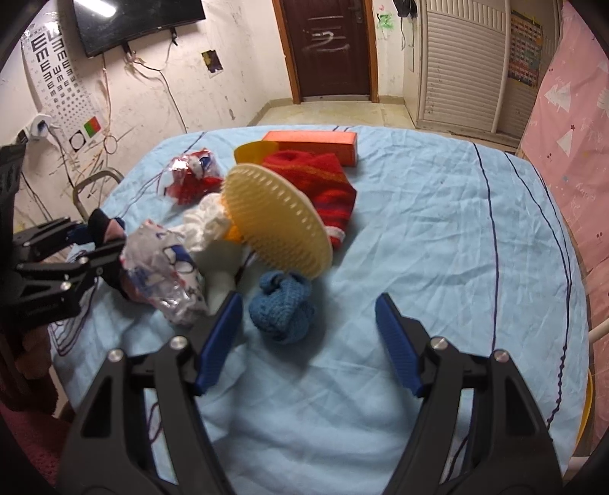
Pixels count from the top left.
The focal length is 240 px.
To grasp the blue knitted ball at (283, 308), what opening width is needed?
That'd be about 3.2 centimeters.
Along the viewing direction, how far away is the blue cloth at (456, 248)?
I'd estimate 13.7 centimeters.
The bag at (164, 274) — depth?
The depth is 9.5 centimeters.
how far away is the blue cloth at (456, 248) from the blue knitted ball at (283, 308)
Straight line: 12.1 centimeters.
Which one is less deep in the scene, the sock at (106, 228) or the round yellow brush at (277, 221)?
The nearer one is the round yellow brush.
